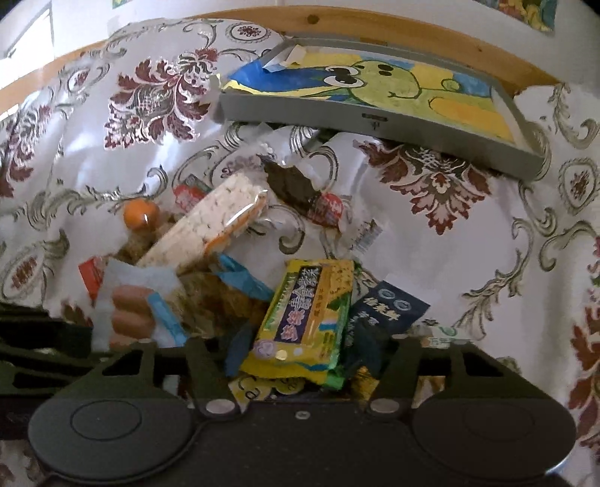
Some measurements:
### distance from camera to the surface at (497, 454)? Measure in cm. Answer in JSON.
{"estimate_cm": 3.4}

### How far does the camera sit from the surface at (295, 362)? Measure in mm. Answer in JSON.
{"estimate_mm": 123}

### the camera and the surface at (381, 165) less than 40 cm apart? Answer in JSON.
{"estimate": true}

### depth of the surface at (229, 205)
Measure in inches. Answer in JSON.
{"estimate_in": 7.4}

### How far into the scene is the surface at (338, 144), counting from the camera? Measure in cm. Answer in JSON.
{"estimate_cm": 24.9}

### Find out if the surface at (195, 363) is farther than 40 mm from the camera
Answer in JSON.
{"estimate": true}

